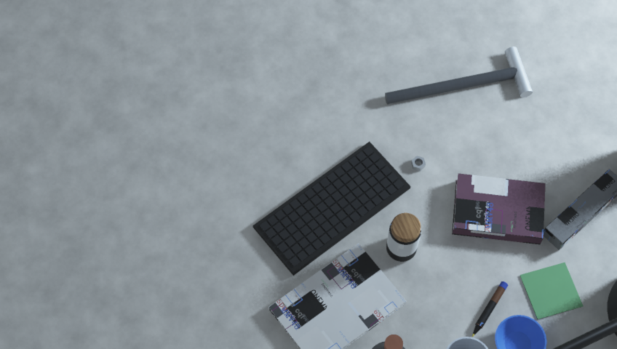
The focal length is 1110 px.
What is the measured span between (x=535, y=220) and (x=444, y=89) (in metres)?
0.343

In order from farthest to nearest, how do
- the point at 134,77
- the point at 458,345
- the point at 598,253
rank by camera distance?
the point at 134,77 → the point at 598,253 → the point at 458,345

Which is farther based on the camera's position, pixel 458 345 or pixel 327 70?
pixel 327 70

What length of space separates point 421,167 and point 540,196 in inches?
9.60

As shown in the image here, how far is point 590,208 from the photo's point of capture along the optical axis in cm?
217.8

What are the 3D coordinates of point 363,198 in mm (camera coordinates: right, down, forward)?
(110, 47, 2208)

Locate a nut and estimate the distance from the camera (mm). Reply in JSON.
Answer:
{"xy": [420, 161], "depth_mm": 2255}

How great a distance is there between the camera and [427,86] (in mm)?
2308

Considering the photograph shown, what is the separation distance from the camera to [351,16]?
7.909ft

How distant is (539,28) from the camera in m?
2.399

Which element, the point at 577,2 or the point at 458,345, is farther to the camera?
the point at 577,2

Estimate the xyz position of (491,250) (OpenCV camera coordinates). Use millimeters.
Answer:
(361, 150, 2179)

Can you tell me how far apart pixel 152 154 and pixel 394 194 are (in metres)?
0.502

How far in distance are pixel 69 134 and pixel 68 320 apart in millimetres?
402

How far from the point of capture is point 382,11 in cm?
241.6

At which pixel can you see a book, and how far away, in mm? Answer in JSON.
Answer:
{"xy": [337, 302], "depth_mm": 2114}

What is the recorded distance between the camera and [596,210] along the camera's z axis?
217.6 cm

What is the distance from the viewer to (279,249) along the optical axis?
2.161m

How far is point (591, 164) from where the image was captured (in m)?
2.260
